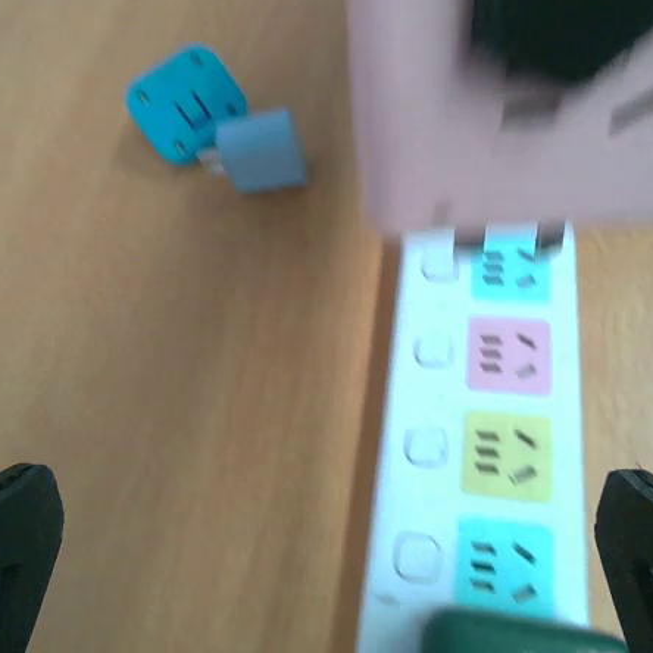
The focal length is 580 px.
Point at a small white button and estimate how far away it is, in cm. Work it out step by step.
Pixel: (415, 549)
Opposite edges: (394, 558), (440, 558)
Span in the image = 440 - 394 = 46 px
Real span ≈ 1.7 cm
Depth = focal length * real span / span in the image = 580 * 1.7 / 46 = 21.4 cm
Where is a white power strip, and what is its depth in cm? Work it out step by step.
Pixel: (478, 516)
Opposite edges: (381, 442), (581, 435)
Span in the image = sqrt((581 - 381)^2 + (442 - 435)^2) = 200 px
Real span ≈ 7.8 cm
Depth = focal length * real span / span in the image = 580 * 7.8 / 200 = 22.6 cm
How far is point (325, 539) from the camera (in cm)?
25.0
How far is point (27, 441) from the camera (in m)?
0.298
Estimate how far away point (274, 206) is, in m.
0.338
